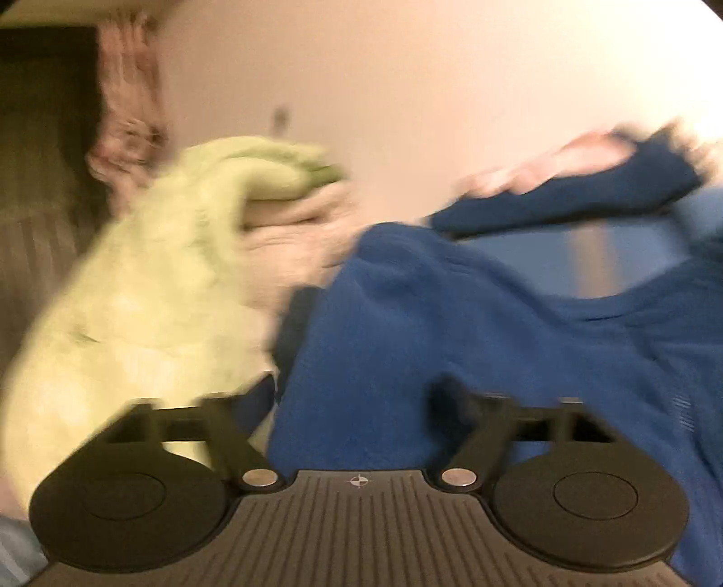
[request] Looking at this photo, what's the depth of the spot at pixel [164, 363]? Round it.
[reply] Around 22 centimeters.
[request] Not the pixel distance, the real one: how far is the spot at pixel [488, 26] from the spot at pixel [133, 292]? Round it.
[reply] Somewhere around 85 centimeters.
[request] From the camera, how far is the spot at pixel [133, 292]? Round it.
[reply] That's 25 centimeters.
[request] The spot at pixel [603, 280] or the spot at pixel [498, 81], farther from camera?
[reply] My answer is the spot at pixel [498, 81].
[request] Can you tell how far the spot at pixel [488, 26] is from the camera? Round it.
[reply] It's about 54 centimeters away.
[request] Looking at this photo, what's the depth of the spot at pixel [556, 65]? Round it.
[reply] I'd estimate 50 centimeters.
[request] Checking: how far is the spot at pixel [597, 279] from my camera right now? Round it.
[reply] About 35 centimeters.
